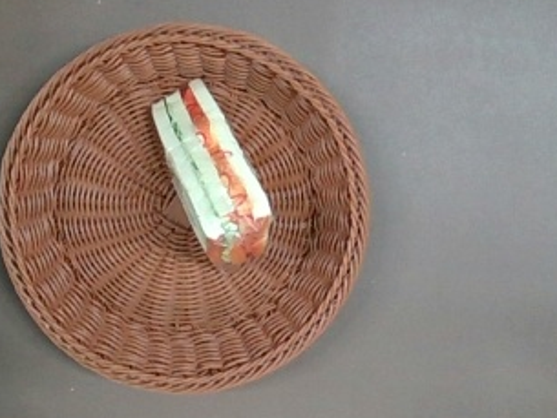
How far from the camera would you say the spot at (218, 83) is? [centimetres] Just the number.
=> 58.3
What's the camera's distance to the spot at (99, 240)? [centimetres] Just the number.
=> 58.1
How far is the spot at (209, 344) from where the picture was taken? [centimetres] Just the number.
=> 58.9
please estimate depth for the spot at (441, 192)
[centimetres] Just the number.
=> 63.0
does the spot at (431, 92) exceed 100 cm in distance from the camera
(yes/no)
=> no
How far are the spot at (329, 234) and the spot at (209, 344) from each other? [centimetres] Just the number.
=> 13.6
